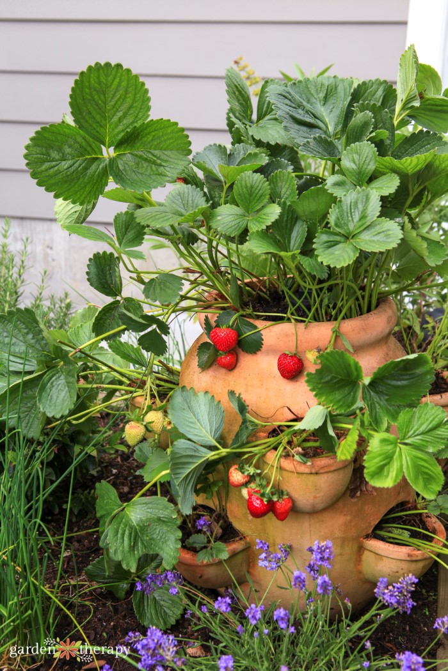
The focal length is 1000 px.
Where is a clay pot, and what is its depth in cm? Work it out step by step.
Position in the image: (267, 375)
Endpoints: (180, 383), (393, 326)
Size in pixels = √((393 − 180)² + (383 − 326)²) = 220 px
True size ≈ 27.9 cm
Distance = focal length × true size ÷ size in pixels = 1000 × 27.9 ÷ 220 = 126.8 cm
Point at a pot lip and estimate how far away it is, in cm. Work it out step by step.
Position in the image: (349, 326)
Endpoints: (199, 319), (395, 323)
Size in pixels = √((395 − 199)² + (323 − 319)²) = 196 px
True size ≈ 25.0 cm
Distance = focal length × true size ÷ size in pixels = 1000 × 25.0 ÷ 196 = 127.6 cm
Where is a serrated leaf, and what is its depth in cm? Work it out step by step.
Position in the image: (108, 102)
Endpoints: (93, 137), (122, 66)
Size in pixels = √((122 − 93)² + (137 − 66)²) = 77 px
True size ≈ 9.3 cm
Distance = focal length × true size ÷ size in pixels = 1000 × 9.3 ÷ 77 = 120.8 cm
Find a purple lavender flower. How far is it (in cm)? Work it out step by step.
Position in the image: (397, 593)
Endpoints: (375, 592), (410, 593)
Size in pixels = √((410 − 375)² + (593 − 592)²) = 35 px
True size ≈ 4.1 cm
Distance = focal length × true size ÷ size in pixels = 1000 × 4.1 ÷ 35 = 117.1 cm
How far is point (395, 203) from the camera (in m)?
1.269
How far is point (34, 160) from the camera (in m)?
1.185
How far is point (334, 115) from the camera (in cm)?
126.2
